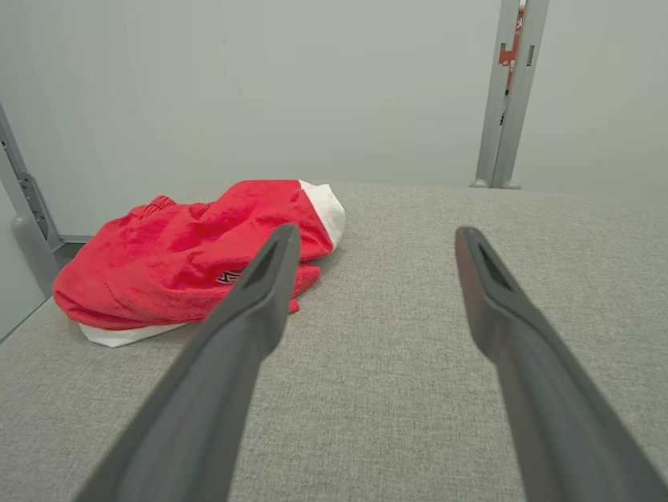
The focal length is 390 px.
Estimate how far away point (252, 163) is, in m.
0.810
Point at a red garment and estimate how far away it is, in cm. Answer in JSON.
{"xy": [153, 273], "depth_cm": 25.1}
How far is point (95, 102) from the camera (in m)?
0.753
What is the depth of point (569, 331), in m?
0.265
